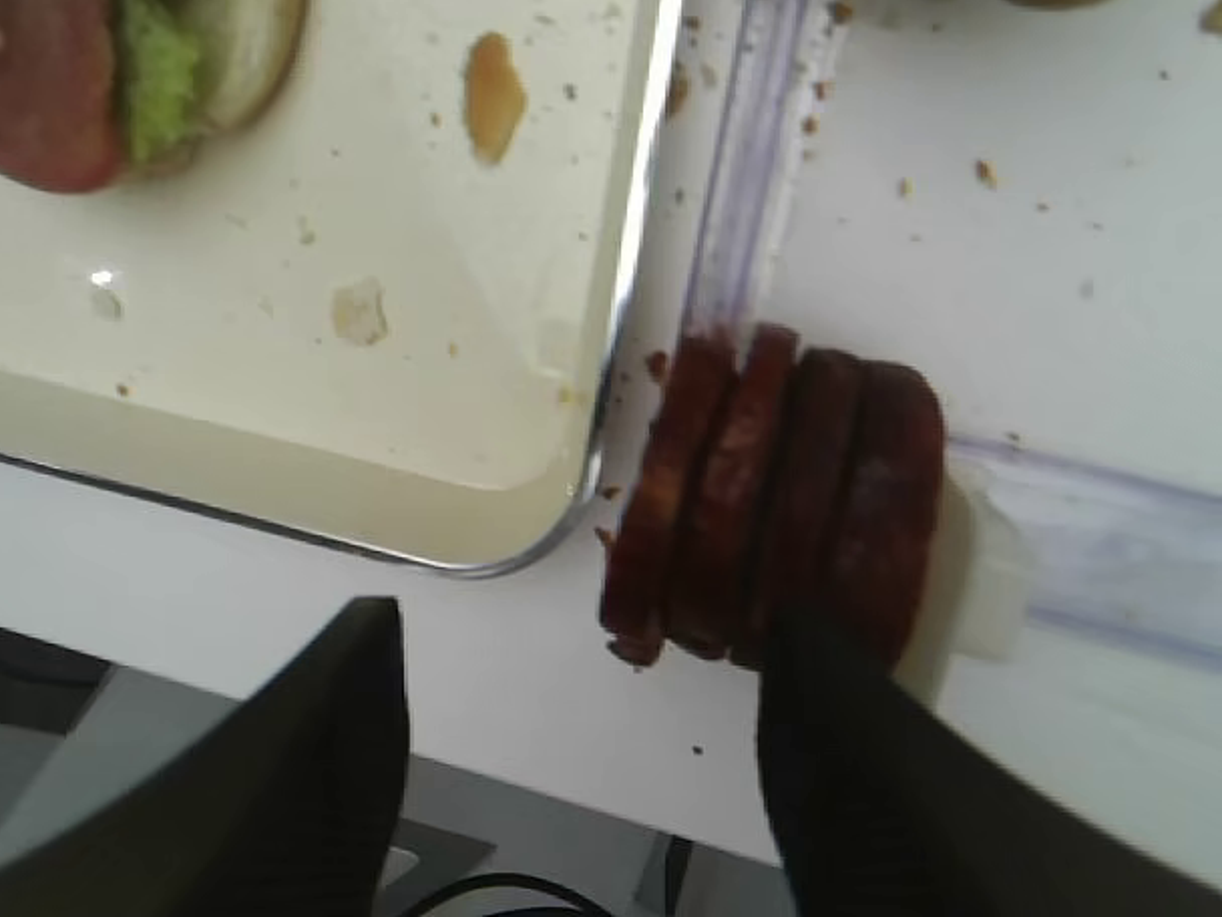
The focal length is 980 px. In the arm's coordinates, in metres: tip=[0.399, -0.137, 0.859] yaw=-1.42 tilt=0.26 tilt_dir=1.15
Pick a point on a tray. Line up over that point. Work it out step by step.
Tray: at (139, 338)
Spot straight below the gripper: (627, 573)
Error right in the image ≈ -0.121 m
Error up in the image ≈ 0.021 m
Image right, in the arm's axes = (cos(yaw), sin(yaw)) = (cos(-1.42), sin(-1.42)) = (0.150, -0.989)
Image up, in the arm's axes = (-sin(yaw), cos(yaw)) = (0.989, 0.150)
Move = error right * image right + error up * image up = -0.121 * (0.150, -0.989) + 0.021 * (0.989, 0.150) = (0.003, 0.123) m
Target = tip + move = (0.399, -0.137) + (0.003, 0.123) = (0.402, -0.014) m
Length of the move = sqrt(0.003^2 + 0.123^2) = 0.123 m
Already lined up (within 0.02 m)? 0.123 >= 0.02, so no
